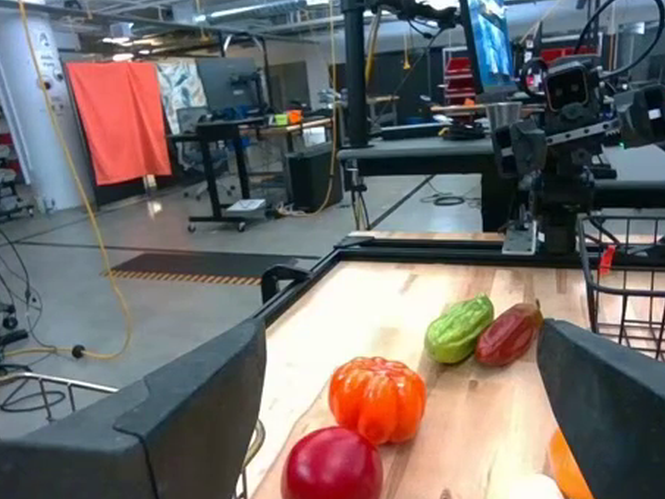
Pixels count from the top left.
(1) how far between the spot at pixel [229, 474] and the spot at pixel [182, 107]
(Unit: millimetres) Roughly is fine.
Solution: 6025mm
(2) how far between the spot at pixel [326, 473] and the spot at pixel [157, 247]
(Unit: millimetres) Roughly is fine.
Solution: 4192mm
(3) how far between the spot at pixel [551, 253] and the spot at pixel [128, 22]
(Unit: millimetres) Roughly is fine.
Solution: 6166mm
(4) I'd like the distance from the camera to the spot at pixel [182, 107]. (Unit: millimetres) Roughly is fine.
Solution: 5615mm
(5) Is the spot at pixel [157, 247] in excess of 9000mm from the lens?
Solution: no
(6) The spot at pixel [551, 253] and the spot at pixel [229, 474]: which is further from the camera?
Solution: the spot at pixel [551, 253]
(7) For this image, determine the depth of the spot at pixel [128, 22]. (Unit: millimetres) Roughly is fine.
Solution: 5613mm
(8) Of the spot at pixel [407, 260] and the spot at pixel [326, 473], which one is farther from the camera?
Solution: the spot at pixel [407, 260]
